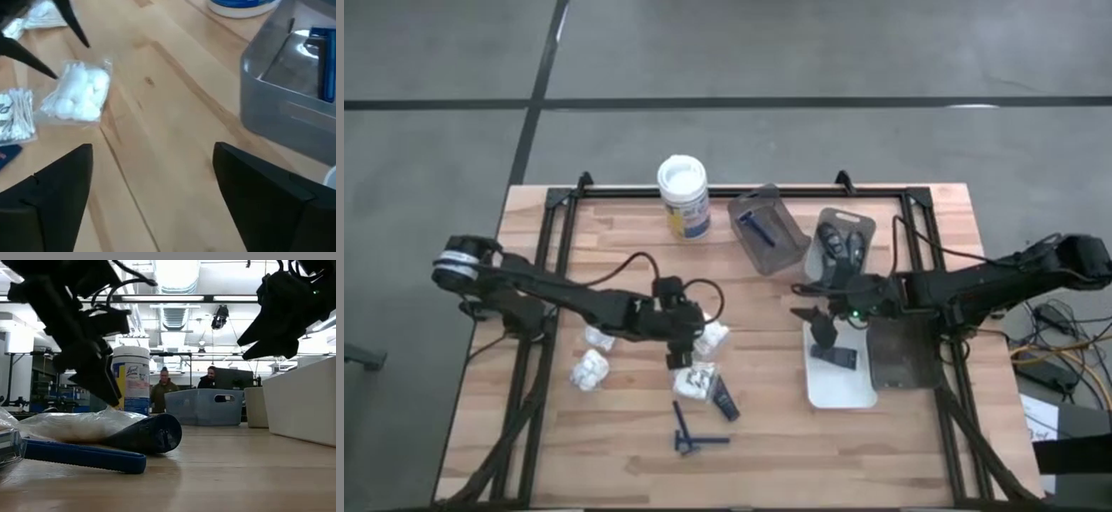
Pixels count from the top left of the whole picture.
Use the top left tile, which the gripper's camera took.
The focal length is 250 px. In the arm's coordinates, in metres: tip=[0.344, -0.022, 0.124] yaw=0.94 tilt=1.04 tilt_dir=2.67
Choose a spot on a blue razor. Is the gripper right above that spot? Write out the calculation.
Blue razor: pixel (327, 52)
Spot straight below the gripper: (188, 229)
Error right in the picture: about 0.177 m
Error up in the picture: about 0.171 m
Picture right, in the arm's axes = (cos(yaw), sin(yaw)) = (cos(0.94), sin(0.94)) = (0.590, 0.808)
Picture up, in the arm's axes = (-sin(yaw), cos(yaw)) = (-0.808, 0.590)
Move = error right * picture right + error up * picture up = 0.177 * (0.590, 0.808) + 0.171 * (-0.808, 0.590) = (-0.034, 0.244) m
Goal = tip + move = (0.344, -0.022) + (-0.034, 0.244) = (0.310, 0.222) m
Length of the move = sqrt((-0.034)^2 + 0.244^2) = 0.246 m
Lined up (within 0.02 m)? 0.246 >= 0.02, so no
